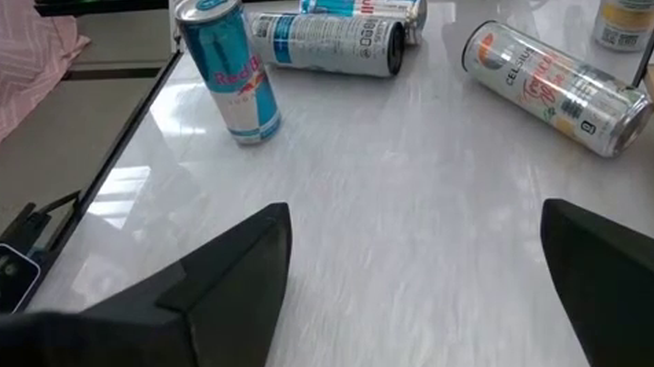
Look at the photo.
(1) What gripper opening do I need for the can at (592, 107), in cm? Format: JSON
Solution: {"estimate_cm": 5.3}
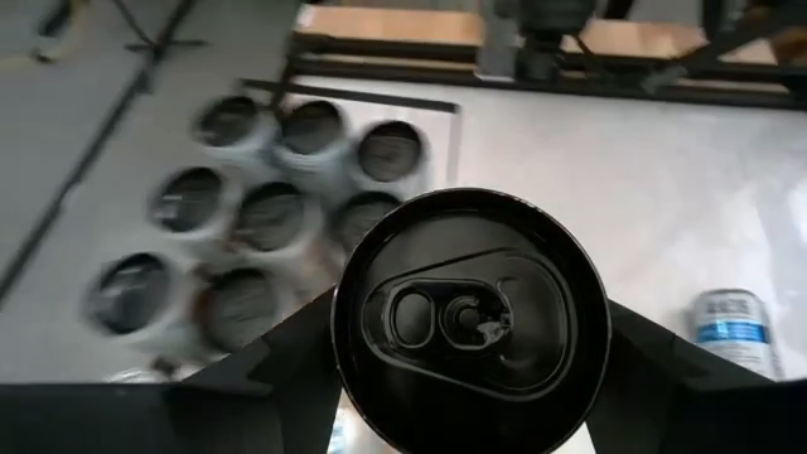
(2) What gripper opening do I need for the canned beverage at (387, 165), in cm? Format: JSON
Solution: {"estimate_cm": 5.5}
